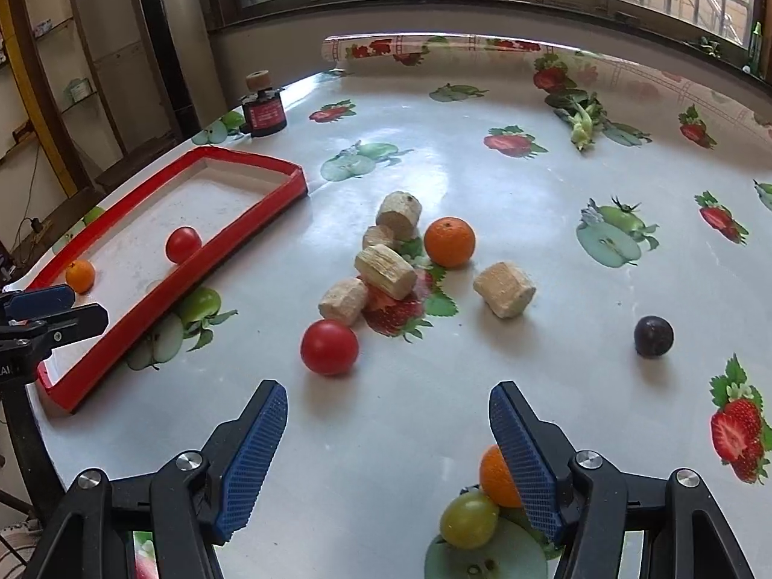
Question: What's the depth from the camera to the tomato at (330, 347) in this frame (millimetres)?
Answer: approx. 200 mm

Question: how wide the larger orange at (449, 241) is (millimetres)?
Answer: approx. 37 mm

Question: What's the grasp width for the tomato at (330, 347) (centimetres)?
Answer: approx. 3 cm

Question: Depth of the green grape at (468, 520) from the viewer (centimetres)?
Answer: approx. 13 cm

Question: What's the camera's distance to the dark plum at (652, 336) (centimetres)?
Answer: approx. 18 cm

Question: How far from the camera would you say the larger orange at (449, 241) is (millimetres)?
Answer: approx. 247 mm

